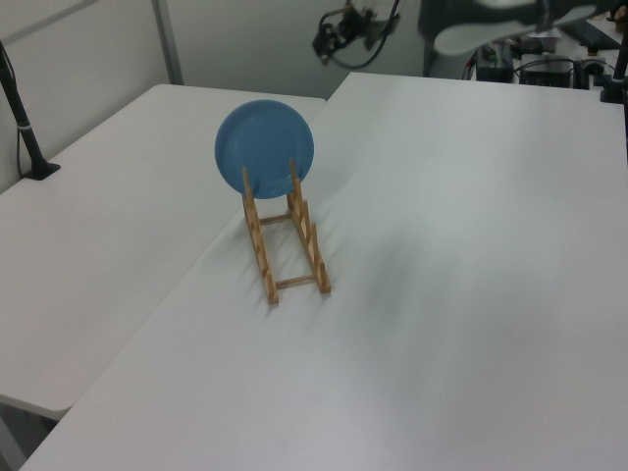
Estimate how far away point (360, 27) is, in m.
0.951
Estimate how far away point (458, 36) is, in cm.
80.0
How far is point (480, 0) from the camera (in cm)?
78.5
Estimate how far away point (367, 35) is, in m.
0.968
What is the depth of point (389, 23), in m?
1.021
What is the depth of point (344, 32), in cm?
98.3
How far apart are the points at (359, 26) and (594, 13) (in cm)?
33.9
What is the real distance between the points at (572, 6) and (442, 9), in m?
0.165
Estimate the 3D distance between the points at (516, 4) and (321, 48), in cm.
33.7
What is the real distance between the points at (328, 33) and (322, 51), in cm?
4.1
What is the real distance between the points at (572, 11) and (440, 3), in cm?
17.1
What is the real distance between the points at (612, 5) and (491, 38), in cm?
15.6
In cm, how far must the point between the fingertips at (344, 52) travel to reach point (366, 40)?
4.6
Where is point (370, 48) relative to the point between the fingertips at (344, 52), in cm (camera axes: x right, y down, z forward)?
4.7, -0.8, 0.3
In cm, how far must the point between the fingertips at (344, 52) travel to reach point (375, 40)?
5.9
